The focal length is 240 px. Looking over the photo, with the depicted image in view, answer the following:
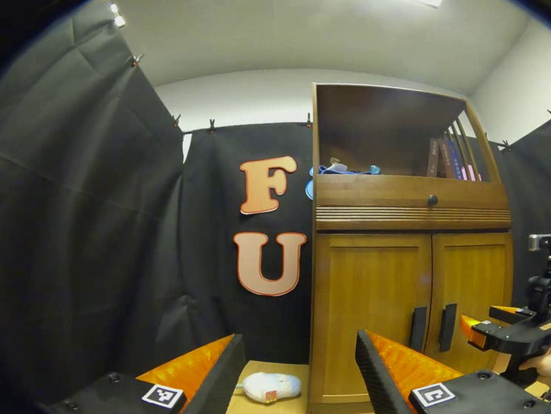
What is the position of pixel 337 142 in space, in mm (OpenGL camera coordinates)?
(267, 327, -983)

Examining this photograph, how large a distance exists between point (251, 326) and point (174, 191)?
0.813 meters

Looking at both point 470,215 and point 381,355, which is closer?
point 381,355

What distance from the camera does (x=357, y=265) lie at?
47.8 centimetres

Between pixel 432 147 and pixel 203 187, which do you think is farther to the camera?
pixel 203 187

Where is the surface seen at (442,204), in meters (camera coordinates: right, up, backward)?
(0.400, 0.018, -0.469)

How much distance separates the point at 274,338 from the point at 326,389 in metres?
0.565

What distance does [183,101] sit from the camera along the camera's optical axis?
2182mm

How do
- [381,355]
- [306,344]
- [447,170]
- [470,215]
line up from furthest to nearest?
[306,344], [447,170], [470,215], [381,355]

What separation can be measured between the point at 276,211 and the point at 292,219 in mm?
86

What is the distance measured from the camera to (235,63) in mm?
2146

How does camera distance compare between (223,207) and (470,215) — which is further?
(223,207)

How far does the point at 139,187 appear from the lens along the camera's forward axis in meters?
0.819

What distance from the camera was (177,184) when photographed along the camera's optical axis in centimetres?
112.2

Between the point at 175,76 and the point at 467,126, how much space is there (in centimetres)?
288.1

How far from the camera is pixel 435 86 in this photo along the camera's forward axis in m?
1.936

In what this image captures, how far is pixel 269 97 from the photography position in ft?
6.975

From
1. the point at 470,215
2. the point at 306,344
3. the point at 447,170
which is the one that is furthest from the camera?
the point at 306,344

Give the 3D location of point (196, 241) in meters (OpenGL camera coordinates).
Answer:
(-0.375, -0.175, -1.059)

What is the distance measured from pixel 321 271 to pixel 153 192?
78.3cm

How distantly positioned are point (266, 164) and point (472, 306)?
105.9cm

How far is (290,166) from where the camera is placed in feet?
3.681

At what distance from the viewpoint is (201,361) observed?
0.097 m
